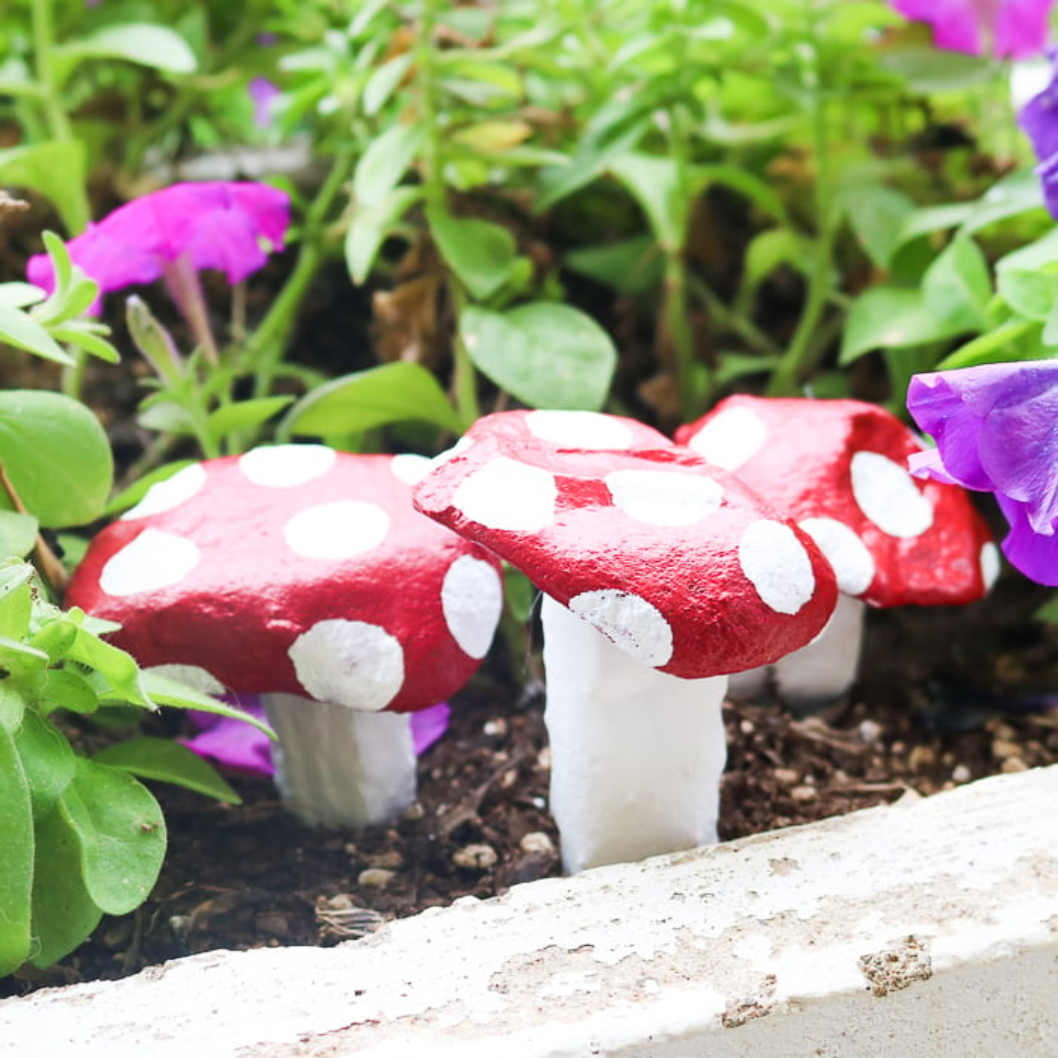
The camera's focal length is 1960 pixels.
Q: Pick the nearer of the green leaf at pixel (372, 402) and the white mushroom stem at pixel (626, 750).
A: white mushroom stem
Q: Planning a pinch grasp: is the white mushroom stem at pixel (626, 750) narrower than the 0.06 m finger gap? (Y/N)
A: Y
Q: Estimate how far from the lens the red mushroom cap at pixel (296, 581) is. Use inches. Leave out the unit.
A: 16.3
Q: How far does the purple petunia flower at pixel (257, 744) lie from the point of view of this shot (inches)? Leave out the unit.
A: 19.4
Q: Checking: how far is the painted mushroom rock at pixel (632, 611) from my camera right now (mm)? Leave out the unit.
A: 386
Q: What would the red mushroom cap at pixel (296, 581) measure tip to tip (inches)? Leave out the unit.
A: 3.5
